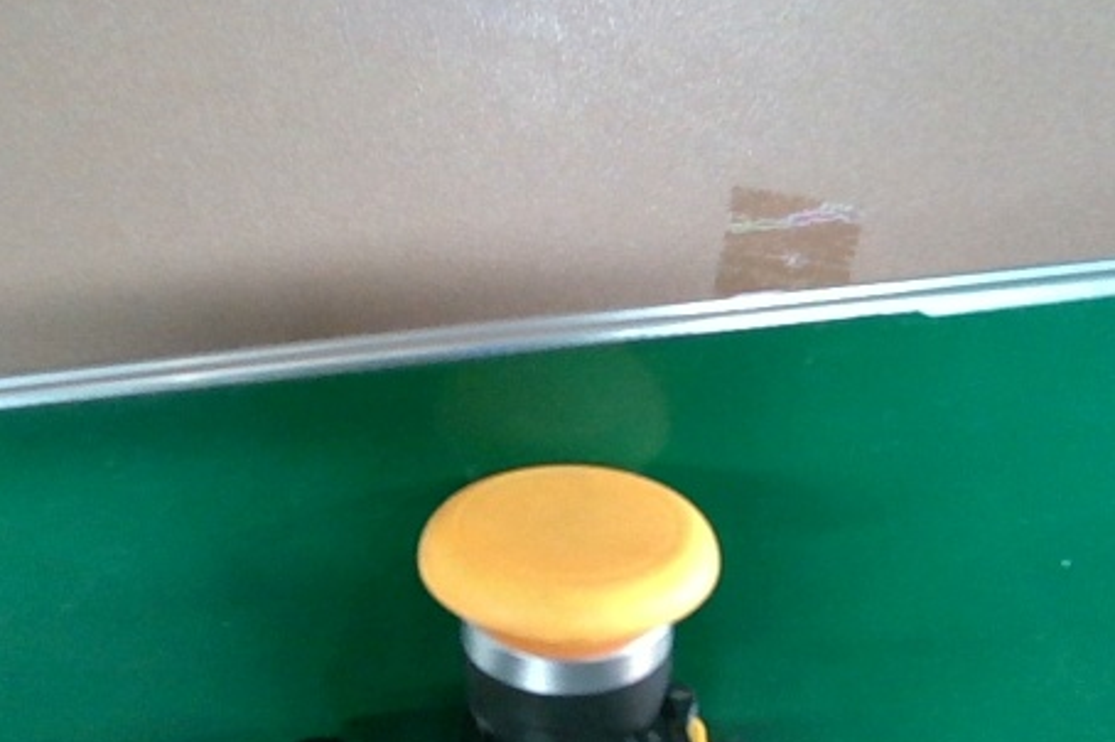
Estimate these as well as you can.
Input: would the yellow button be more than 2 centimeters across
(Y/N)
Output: Y.
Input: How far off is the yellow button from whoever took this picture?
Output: 12.2 centimeters.
